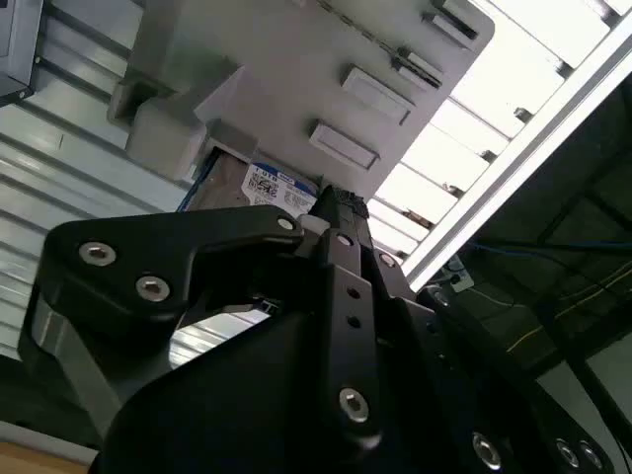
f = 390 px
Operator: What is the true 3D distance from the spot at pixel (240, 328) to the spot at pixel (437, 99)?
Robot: 311 millimetres.
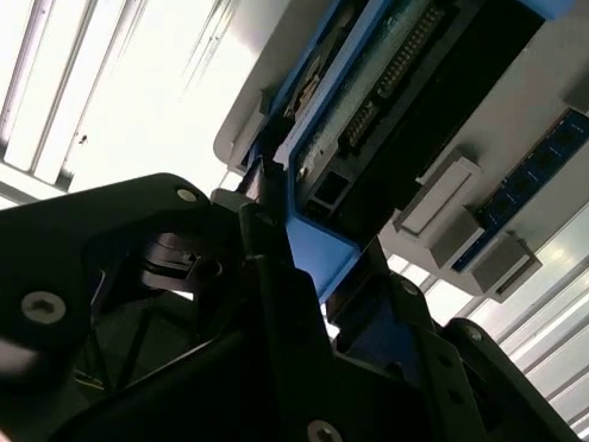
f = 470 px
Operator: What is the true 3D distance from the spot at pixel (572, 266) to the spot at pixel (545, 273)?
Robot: 18 millimetres.
